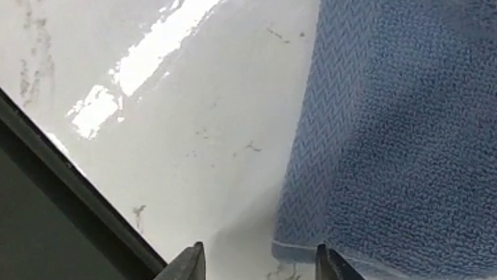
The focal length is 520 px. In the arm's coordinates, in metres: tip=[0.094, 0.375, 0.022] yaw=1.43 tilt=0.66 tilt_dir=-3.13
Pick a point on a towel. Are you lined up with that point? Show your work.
Towel: pixel (495, 126)
Spot straight below the gripper: (263, 247)
Error right in the image ≈ 0.063 m
Error up in the image ≈ 0.040 m
Image right, in the arm's axes = (cos(yaw), sin(yaw)) = (cos(1.43), sin(1.43)) = (0.140, 0.990)
Image up, in the arm's axes = (-sin(yaw), cos(yaw)) = (-0.990, 0.140)
Move = error right × image right + error up × image up = 0.063 × (0.140, 0.990) + 0.040 × (-0.990, 0.140) = (-0.031, 0.068) m
Goal = tip + move = (0.094, 0.375) + (-0.031, 0.068) = (0.063, 0.443) m
Distance to move = √((-0.031)² + 0.068²) = 0.075 m
Lined up (within 0.02 m)? 0.075 ≥ 0.02, so no
